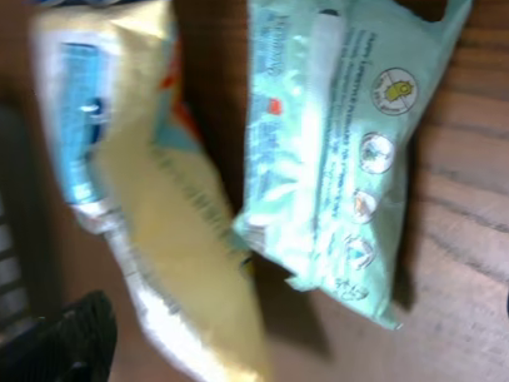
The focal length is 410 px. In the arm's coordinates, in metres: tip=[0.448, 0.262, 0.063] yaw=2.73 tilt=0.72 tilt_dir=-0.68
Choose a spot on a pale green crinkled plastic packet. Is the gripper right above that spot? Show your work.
Pale green crinkled plastic packet: at (349, 58)
Spot straight below the gripper: (425, 224)
Gap right in the picture ≈ -0.014 m
Gap up in the picture ≈ 0.057 m
Picture right, in the arm's axes = (cos(yaw), sin(yaw)) = (cos(2.73), sin(2.73)) = (-0.916, 0.400)
Picture up, in the arm's axes = (-sin(yaw), cos(yaw)) = (-0.400, -0.916)
Move = gap right · picture right + gap up · picture up = -0.014 · (-0.916, 0.400) + 0.057 · (-0.400, -0.916) = (-0.010, -0.058) m
Target = tip + move = (0.448, 0.262) + (-0.010, -0.058) = (0.438, 0.204) m
Length of the move = √((-0.010)² + (-0.058)²) = 0.059 m
Lined up (within 0.02 m)? 0.059 ≥ 0.02, so no
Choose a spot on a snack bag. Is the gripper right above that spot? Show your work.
Snack bag: at (135, 170)
Spot straight below the gripper: (425, 224)
Gap right in the picture ≈ -0.111 m
Gap up in the picture ≈ 0.010 m
Picture right, in the arm's axes = (cos(yaw), sin(yaw)) = (cos(2.73), sin(2.73)) = (-0.916, 0.400)
Picture up, in the arm's axes = (-sin(yaw), cos(yaw)) = (-0.400, -0.916)
Move = gap right · picture right + gap up · picture up = -0.111 · (-0.916, 0.400) + 0.010 · (-0.400, -0.916) = (0.098, -0.054) m
Target = tip + move = (0.448, 0.262) + (0.098, -0.054) = (0.546, 0.208) m
Length of the move = √(0.098² + (-0.054)²) = 0.112 m
Lined up (within 0.02 m)? 0.112 ≥ 0.02, so no
